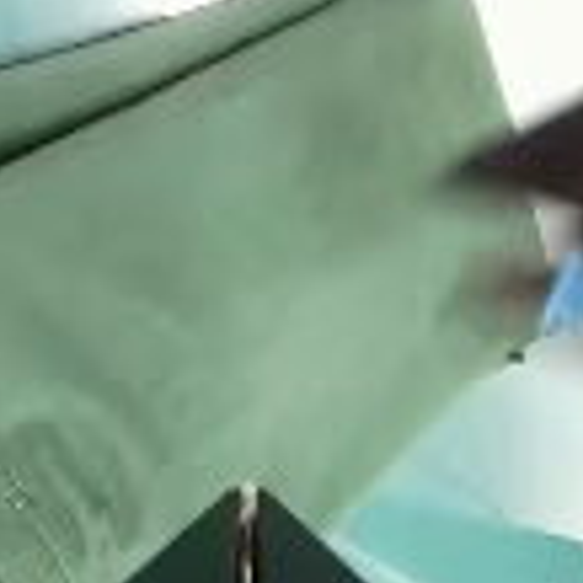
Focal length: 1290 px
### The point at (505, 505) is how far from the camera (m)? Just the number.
0.619

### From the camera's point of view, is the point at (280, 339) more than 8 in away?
yes

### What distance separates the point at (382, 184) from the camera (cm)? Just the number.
54.9

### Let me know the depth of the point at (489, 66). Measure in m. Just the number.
0.595

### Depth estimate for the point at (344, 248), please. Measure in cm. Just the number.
53.6

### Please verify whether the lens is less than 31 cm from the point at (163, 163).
no

